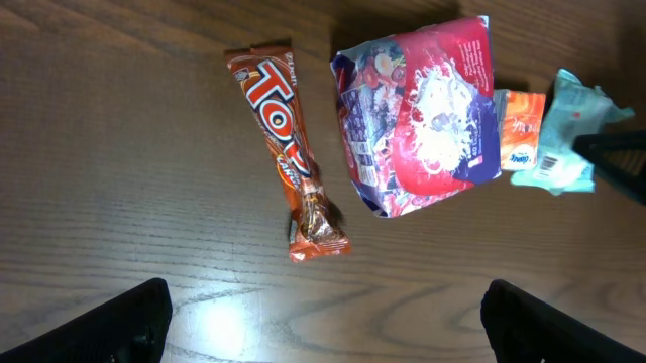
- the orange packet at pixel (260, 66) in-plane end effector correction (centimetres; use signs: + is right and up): [-4.6, 4.4]
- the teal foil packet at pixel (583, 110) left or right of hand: right
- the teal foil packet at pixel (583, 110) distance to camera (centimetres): 33.4
